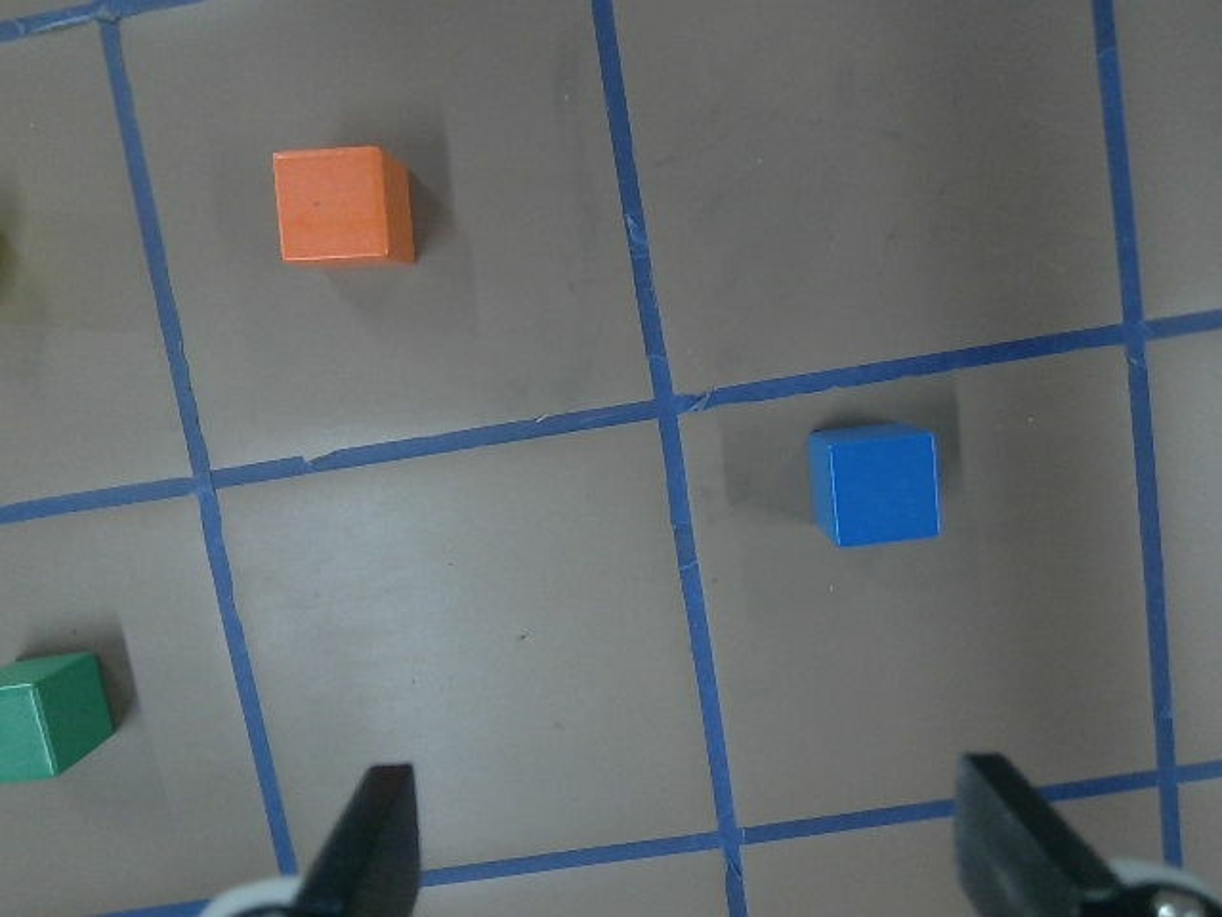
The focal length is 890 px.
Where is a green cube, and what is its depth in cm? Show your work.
Location: (52, 698)
Endpoints: (44, 657), (59, 773)
Apparent size = √((59 - 44)² + (773 - 657)²) = 117 px
Real size ≈ 6.1 cm
Depth = focal length · real size / apparent size = 890 · 6.1 / 117 = 46.4 cm
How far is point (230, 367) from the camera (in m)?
0.457
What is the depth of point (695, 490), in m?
0.459
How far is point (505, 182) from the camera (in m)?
0.440
